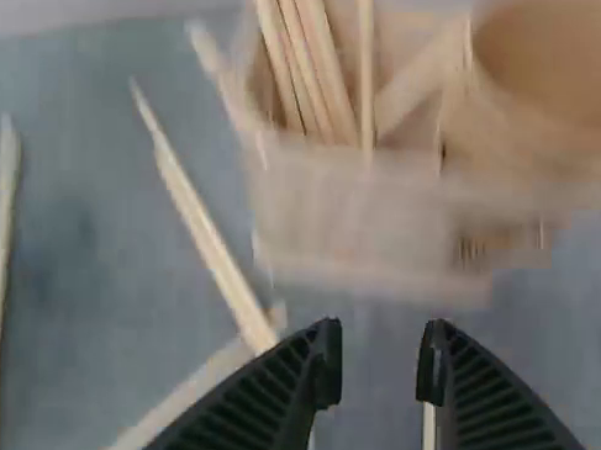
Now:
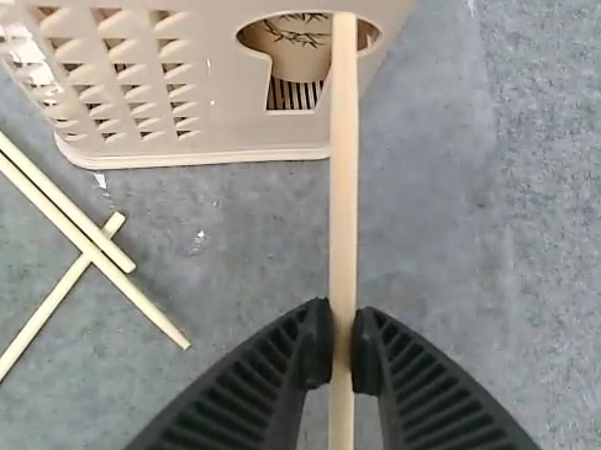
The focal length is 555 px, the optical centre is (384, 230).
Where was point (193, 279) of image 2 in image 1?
hidden
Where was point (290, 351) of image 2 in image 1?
on the gripper
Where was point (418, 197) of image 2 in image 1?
[552, 345]
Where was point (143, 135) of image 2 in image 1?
[326, 249]
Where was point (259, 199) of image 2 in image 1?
[404, 316]
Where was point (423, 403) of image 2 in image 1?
on the gripper
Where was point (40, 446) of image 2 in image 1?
out of view
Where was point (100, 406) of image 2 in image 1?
out of view
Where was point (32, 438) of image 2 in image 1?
out of view
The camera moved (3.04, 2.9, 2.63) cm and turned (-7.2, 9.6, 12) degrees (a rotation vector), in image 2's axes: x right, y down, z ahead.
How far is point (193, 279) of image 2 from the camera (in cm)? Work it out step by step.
In image 1: hidden, so can't triangulate
Depth by eye ≈ 27.9 cm
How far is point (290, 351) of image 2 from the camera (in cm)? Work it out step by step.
In image 1: it moves with the camera, so can't triangulate
Depth by eye ≈ 11.5 cm
